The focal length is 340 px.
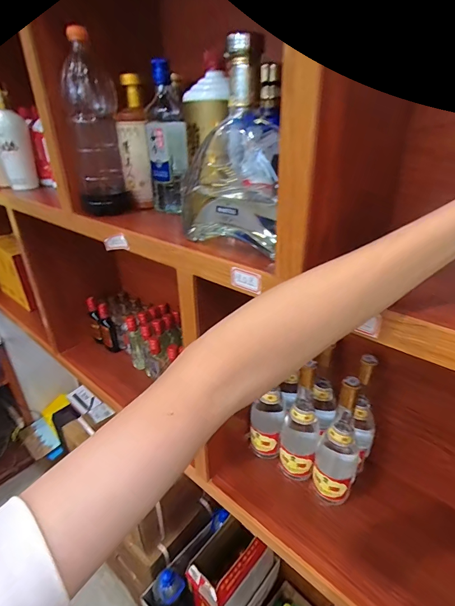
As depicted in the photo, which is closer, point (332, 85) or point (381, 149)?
point (332, 85)

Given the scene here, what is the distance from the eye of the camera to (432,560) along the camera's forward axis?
0.568 meters

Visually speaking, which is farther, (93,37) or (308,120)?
(93,37)

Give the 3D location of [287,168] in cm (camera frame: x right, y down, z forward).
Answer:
(5.5, -12.3, 31.5)

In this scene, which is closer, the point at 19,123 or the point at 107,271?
the point at 19,123

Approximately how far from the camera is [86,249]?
1057 mm

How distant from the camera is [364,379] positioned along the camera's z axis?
59.4 centimetres

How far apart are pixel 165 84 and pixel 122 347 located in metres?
0.763

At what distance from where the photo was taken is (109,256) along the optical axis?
1.123m

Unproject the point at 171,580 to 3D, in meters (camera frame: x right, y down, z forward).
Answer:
(-0.163, 0.804, 0.995)

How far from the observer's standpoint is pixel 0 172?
2.960 feet

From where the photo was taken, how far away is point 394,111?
1.366 feet

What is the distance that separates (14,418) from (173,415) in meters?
2.104

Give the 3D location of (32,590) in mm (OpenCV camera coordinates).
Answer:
(-90, 132, 158)

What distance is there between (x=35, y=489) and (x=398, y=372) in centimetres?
64.6

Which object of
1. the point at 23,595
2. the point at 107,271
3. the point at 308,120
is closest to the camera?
the point at 23,595

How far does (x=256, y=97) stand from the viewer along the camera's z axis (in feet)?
1.271

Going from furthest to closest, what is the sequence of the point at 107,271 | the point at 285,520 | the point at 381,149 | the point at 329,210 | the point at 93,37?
the point at 107,271
the point at 285,520
the point at 93,37
the point at 381,149
the point at 329,210

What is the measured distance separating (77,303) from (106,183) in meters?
0.773

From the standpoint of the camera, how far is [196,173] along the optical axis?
468 millimetres

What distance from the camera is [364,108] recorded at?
1.171 feet

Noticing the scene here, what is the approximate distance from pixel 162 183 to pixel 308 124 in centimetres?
40.4

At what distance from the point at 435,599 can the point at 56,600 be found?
0.633 metres
